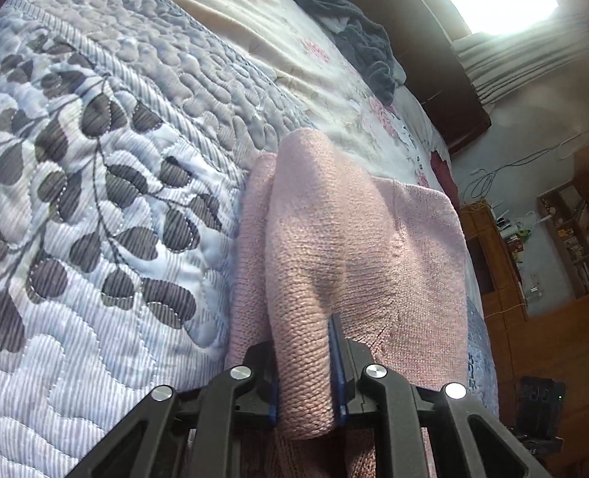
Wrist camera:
Question: If you stretched a string from the bed at (x=94, y=221) straight to pixel (x=501, y=355), how long would it be?
A) 204.6 centimetres
B) 557.7 centimetres
C) 337.8 centimetres
D) 920.7 centimetres
Answer: A) 204.6 centimetres

Question: Estimate the true distance between pixel (x=420, y=69) and pixel (x=178, y=47).
A) 335.1 centimetres
B) 485.0 centimetres
C) 231.5 centimetres
D) 159.9 centimetres
Answer: D) 159.9 centimetres

Question: Using depth, how far is pixel (x=107, y=346) from pixel (x=441, y=164)?
A) 425.7 centimetres
B) 246.8 centimetres
C) 143.1 centimetres
Answer: C) 143.1 centimetres

Question: Is the bed at (x=94, y=221) at less than 4.9 centimetres from the camera?
A) Yes
B) No
Answer: B) No

